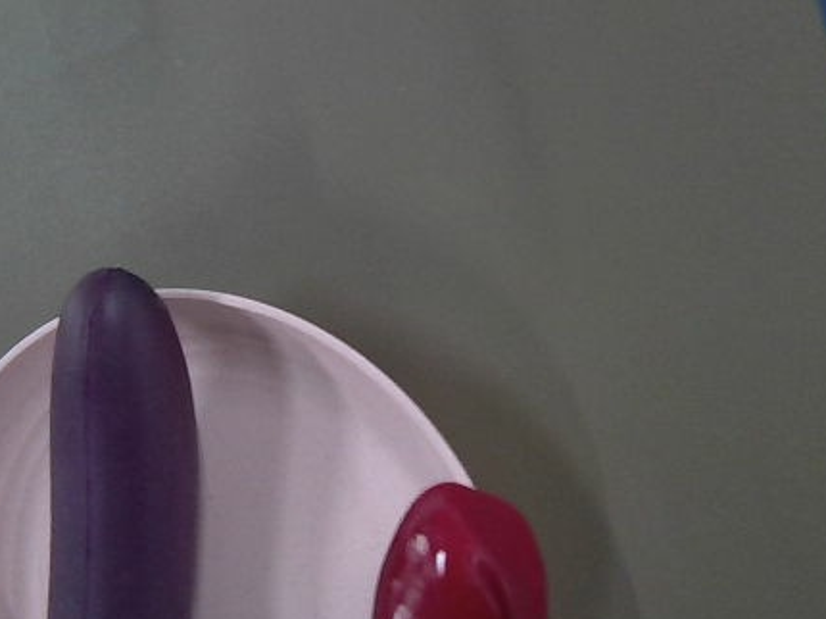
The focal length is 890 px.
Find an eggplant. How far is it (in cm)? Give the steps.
Position in the image: (121, 437)
Edge pixels: (52, 532), (192, 538)
Span in the image = √((192 - 52)² + (538 - 532)²) = 140 px
Real span ≈ 3.7 cm
Depth = focal length · real span / span in the image = 890 · 3.7 / 140 = 23.5 cm
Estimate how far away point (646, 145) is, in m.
0.238
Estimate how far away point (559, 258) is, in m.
0.247
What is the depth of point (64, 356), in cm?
23.9
